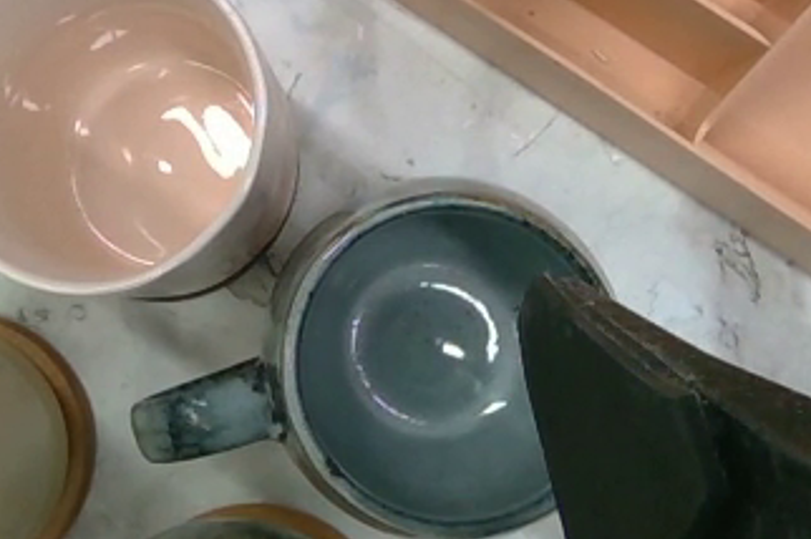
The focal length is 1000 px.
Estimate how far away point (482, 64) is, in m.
0.331
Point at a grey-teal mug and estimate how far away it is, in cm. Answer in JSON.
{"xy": [386, 374], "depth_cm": 30.5}
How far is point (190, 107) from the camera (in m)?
0.327
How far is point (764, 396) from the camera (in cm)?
9.6
